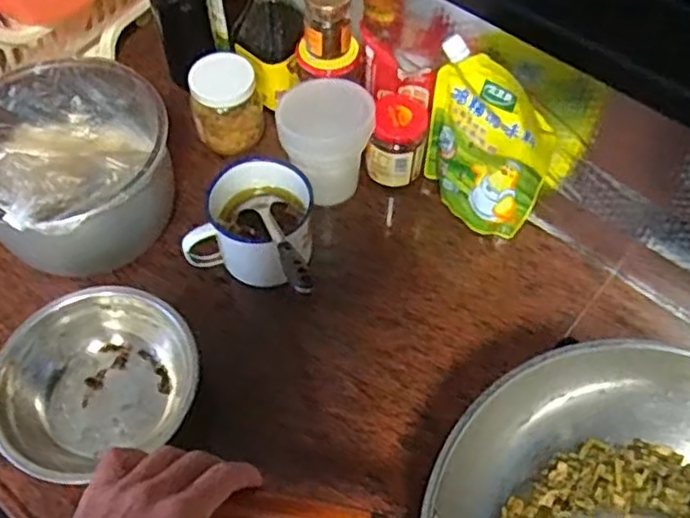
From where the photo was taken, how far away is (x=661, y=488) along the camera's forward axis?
576mm

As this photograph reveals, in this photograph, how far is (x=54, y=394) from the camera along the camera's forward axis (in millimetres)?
674

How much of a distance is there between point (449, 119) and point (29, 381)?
0.494 metres

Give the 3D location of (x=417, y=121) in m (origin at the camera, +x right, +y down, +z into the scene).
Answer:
(0.078, -0.148, 0.754)

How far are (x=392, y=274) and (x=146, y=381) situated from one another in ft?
0.919

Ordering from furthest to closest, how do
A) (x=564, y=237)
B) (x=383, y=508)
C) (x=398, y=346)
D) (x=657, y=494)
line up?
(x=564, y=237), (x=398, y=346), (x=383, y=508), (x=657, y=494)

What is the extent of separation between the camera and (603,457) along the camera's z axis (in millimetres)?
590

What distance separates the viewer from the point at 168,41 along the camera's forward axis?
83.5 centimetres

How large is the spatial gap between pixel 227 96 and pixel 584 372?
0.476 m

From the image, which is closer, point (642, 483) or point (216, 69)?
point (642, 483)

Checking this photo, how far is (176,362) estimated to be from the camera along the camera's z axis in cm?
66.3

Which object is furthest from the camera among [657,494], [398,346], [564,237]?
[564,237]

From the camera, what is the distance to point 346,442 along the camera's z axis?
667 millimetres

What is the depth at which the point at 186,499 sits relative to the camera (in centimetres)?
42.7

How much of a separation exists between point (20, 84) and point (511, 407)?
58.1 cm

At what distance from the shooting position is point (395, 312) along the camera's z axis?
0.737 meters

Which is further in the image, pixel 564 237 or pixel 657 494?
pixel 564 237

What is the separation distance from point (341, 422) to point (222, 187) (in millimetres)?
263

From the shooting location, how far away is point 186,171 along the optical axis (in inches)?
32.24

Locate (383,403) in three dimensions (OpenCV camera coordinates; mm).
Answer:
(38, 142, 685)

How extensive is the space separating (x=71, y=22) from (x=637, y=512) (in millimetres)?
800

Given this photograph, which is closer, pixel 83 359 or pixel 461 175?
pixel 83 359

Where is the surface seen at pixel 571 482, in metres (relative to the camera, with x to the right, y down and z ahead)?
(0.188, 0.186, 0.581)
